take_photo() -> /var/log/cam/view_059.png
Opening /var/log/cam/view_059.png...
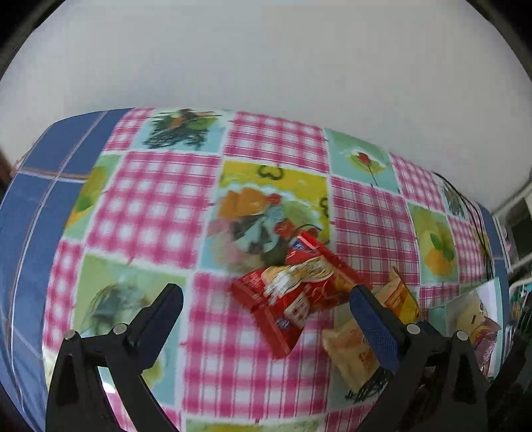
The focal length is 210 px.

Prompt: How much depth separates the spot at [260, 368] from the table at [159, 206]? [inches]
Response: 1.6 inches

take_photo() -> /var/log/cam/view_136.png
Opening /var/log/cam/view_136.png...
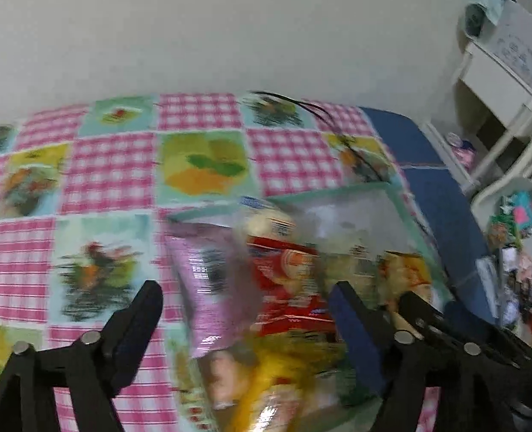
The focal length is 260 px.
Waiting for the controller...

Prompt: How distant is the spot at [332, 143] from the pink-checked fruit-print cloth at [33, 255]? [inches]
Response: 17.4 inches

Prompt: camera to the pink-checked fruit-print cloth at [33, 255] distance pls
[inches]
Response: 8.1 inches

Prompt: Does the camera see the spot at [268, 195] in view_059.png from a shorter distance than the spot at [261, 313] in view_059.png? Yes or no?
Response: No

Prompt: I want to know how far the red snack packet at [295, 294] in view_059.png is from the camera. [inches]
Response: 4.9 inches

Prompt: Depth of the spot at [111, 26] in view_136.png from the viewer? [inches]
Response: 10.1 inches

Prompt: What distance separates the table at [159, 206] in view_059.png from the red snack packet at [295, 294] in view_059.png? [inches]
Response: 5.8 inches

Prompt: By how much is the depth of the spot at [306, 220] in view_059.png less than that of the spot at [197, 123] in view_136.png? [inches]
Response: 6.2 inches

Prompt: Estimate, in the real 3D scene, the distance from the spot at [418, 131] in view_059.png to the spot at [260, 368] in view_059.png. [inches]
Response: 15.3 inches

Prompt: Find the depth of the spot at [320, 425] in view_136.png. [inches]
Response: 7.4 inches

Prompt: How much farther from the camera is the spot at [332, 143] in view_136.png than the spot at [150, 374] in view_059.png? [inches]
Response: 11.1 inches

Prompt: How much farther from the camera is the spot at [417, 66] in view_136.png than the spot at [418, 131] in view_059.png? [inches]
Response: 8.2 inches

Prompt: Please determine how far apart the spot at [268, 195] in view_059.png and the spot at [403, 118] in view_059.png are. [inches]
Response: 10.0 inches

